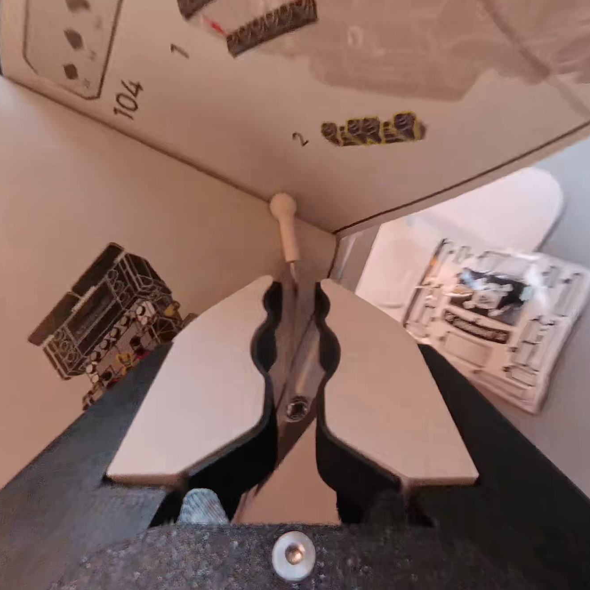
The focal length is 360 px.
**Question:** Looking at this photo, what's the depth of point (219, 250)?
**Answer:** 5.0 in

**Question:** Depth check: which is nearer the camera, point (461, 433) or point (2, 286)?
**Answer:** Point (461, 433)

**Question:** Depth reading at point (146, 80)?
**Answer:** 3.8 in

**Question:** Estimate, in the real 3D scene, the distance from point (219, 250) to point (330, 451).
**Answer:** 3.2 in

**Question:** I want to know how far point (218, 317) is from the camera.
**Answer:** 4.1 in

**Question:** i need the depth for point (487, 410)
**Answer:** 2.9 in

